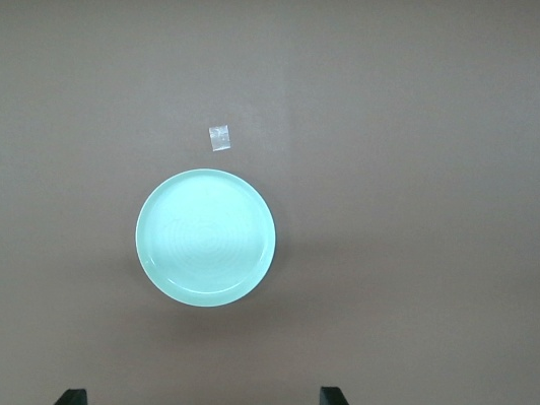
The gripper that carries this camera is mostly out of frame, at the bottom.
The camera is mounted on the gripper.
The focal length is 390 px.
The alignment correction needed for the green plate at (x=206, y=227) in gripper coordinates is 2.0 centimetres left and 5.7 centimetres up.
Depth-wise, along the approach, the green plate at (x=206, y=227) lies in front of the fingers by 37.5 centimetres.
